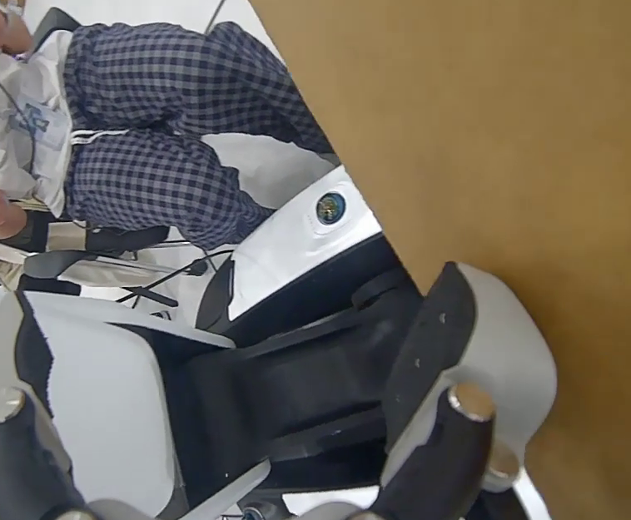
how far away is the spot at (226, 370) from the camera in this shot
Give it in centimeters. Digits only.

58.5

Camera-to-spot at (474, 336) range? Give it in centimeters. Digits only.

8.3

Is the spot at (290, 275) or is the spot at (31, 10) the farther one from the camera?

spot at (31, 10)

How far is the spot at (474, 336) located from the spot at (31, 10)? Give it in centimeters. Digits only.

406.7

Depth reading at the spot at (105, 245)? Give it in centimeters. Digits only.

88.2

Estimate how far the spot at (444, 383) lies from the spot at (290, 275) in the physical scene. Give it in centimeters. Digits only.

56.1

